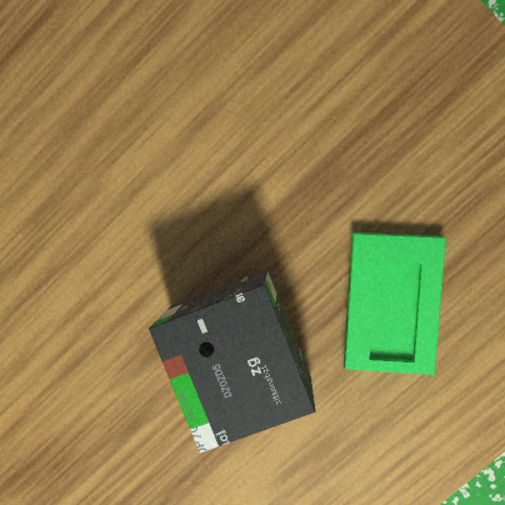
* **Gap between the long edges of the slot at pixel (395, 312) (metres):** 0.02
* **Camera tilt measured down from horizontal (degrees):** 84
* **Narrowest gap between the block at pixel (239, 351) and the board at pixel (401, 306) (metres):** 0.02
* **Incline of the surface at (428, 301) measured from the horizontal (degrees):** 0
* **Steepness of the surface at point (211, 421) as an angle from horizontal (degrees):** 0
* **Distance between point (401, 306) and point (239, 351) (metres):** 0.10
